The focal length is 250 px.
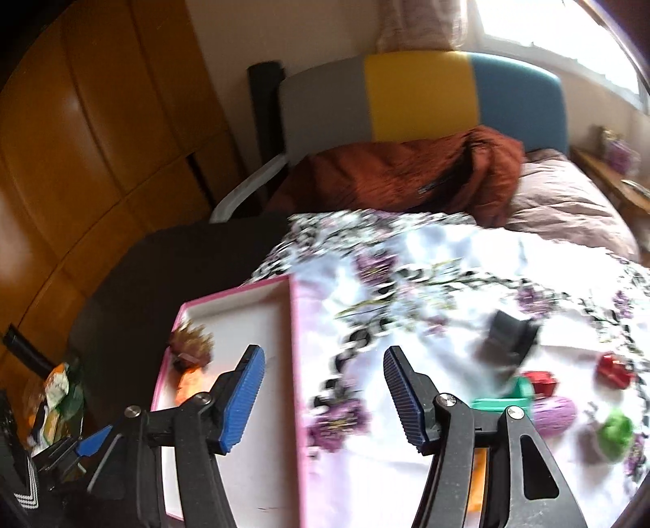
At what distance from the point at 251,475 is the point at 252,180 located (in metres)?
0.88

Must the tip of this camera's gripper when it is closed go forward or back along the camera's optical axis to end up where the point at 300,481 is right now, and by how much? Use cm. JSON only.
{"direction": "forward", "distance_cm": 2.3}

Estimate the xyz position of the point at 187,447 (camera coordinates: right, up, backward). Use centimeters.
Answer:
(-3.8, -4.6, -5.2)

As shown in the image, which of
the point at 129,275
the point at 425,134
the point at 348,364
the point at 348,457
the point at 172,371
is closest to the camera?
the point at 348,457

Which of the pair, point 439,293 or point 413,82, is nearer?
point 439,293

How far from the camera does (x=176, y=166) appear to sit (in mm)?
967

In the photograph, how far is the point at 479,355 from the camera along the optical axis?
223mm

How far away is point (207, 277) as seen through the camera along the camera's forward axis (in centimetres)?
44.0

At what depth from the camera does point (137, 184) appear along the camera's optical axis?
79.9 centimetres

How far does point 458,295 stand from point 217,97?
159.3 cm

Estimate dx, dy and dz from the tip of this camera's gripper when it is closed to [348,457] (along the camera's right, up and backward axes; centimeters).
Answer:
(2.2, -12.0, -5.6)

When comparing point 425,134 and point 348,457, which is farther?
point 425,134

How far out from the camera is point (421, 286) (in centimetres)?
30.4

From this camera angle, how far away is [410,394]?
7.9 cm

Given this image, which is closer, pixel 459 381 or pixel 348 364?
pixel 459 381

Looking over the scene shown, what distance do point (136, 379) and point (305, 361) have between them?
29.8 centimetres

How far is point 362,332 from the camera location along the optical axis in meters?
0.28

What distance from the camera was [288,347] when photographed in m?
0.28

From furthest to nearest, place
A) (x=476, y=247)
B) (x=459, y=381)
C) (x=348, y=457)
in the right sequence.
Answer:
(x=476, y=247)
(x=459, y=381)
(x=348, y=457)

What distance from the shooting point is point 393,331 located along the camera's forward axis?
268 mm

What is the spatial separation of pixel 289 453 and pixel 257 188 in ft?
2.79

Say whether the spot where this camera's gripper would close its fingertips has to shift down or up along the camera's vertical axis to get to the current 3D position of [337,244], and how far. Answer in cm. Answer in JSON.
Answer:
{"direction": "up", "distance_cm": 10.1}

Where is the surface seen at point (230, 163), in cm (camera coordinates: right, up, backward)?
(-55.1, 71.9, -129.6)

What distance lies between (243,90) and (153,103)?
1.685 ft

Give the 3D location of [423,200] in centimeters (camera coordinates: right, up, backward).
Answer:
(24.1, 20.2, -54.2)

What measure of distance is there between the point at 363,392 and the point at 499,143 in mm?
674

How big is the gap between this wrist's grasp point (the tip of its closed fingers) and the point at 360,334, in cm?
15.9
